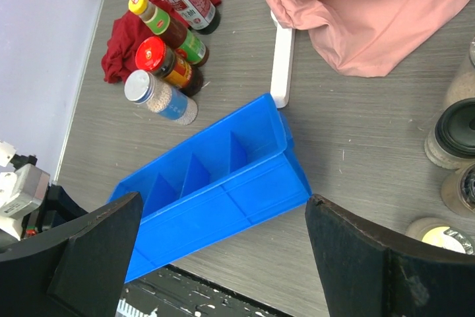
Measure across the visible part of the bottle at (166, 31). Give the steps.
Real size ≈ 4.4 cm
Opposite edges: (161, 38), (176, 20)
Size in the image = √((176 - 161)² + (38 - 20)²) = 23 px
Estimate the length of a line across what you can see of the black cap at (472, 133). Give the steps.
Real size ≈ 6.3 cm
Opposite edges: (472, 98), (472, 158)
Size in the image = 158 - 98 = 60 px
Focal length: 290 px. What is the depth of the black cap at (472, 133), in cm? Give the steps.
Depth = focal length · real size / size in the image = 290 · 6.3 / 60 = 30.4 cm
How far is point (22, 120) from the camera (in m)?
0.766
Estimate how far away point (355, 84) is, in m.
0.460
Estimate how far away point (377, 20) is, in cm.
44.6
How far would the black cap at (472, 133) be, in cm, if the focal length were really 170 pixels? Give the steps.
Depth = focal length · real size / size in the image = 170 · 6.3 / 60 = 17.9 cm
